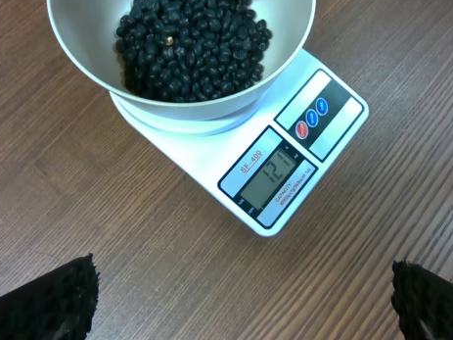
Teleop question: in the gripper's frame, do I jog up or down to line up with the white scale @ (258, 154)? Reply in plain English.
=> It's down in the gripper's frame.
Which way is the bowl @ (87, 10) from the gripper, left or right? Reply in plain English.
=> Left.
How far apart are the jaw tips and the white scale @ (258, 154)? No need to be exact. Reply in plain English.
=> Looks like 0.17m.
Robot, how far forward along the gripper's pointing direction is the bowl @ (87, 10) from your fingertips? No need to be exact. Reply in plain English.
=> About 0.18m along the axis.
